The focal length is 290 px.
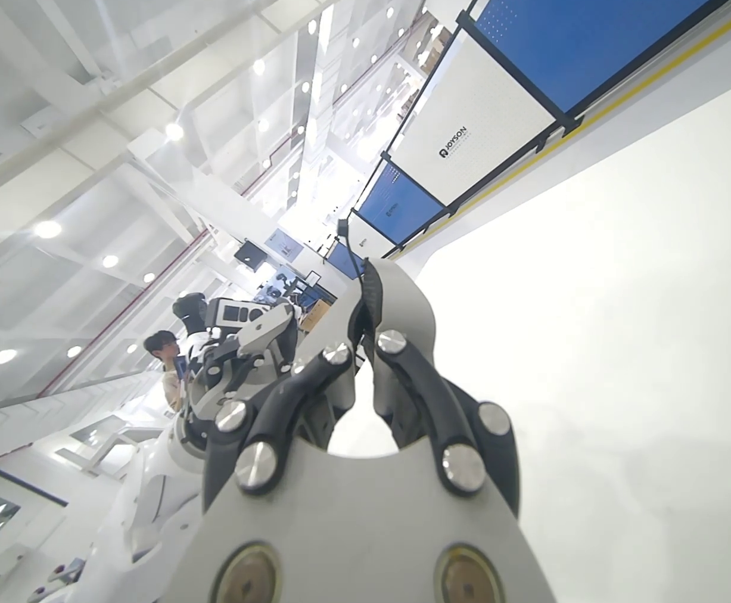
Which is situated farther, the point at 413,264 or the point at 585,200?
the point at 413,264

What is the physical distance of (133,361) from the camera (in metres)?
7.858

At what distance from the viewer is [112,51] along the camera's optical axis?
444.3 centimetres

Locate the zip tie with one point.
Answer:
(344,226)

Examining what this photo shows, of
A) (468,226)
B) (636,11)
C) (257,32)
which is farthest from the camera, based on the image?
(257,32)

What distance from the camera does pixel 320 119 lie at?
793.5 cm

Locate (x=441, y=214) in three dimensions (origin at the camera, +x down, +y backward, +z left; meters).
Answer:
(-1.098, -3.220, -0.975)

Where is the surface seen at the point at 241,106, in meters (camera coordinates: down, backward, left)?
(-5.046, -6.552, 3.154)

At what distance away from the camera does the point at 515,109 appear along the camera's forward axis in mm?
1969

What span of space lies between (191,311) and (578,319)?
1911mm

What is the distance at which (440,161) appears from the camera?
8.681 ft

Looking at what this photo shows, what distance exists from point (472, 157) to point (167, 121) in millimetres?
6087

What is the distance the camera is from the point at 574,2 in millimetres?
1406

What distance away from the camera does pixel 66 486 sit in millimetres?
4593

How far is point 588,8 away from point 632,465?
2485mm

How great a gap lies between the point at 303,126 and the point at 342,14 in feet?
9.573

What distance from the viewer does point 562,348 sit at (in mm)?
237

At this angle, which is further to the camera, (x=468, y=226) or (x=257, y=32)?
(x=257, y=32)
